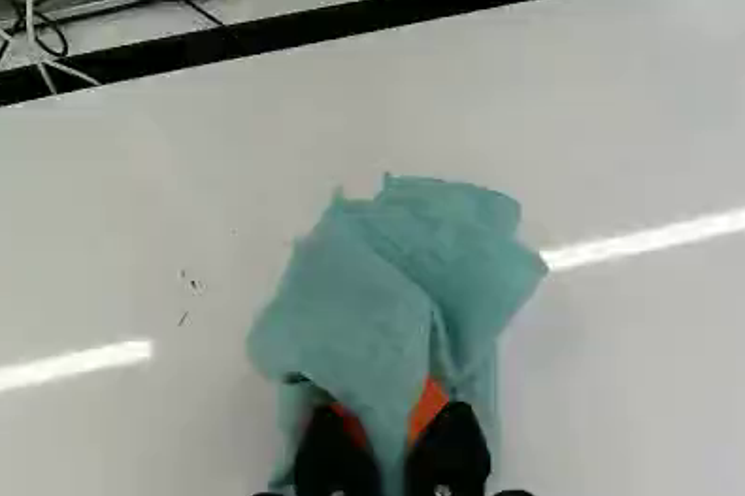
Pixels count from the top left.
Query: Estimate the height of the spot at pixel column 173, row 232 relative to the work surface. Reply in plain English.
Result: The spot at pixel column 173, row 232 is 0.0 centimetres above the work surface.
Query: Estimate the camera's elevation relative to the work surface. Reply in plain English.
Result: The camera is 24.5 centimetres above the work surface.
